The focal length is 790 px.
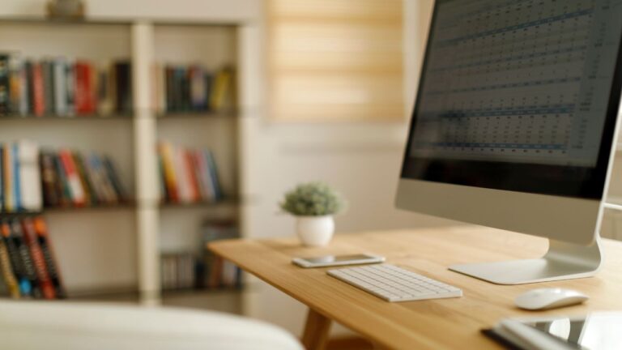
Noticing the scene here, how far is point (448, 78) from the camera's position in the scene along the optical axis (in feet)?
5.69

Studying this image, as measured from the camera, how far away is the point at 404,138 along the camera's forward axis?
3818 millimetres

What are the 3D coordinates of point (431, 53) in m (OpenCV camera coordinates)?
(0.28, -0.28, 1.84)

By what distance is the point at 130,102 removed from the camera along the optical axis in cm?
327

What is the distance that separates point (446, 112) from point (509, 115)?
24cm

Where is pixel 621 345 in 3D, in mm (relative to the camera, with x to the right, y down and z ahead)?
(420, 231, 1068)

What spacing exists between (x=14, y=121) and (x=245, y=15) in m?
1.09

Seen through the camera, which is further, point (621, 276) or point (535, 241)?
point (535, 241)

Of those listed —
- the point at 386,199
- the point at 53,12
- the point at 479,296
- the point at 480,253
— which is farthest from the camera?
the point at 386,199

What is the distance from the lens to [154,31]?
3.41 m

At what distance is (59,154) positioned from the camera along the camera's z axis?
3160 mm

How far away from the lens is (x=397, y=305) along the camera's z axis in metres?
1.24

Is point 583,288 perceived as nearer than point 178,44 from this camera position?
Yes

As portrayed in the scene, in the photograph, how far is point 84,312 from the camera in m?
0.59

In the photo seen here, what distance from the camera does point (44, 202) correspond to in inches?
124

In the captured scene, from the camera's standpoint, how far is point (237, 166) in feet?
11.2

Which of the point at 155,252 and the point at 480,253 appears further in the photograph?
the point at 155,252

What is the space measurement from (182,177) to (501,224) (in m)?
2.07

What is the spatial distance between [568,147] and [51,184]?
2.34 metres

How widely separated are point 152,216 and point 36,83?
0.70 metres

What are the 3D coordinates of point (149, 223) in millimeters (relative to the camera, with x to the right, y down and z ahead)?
(-657, 196, 3209)

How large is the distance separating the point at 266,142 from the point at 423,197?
6.32 ft

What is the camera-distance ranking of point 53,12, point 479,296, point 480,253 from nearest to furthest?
1. point 479,296
2. point 480,253
3. point 53,12
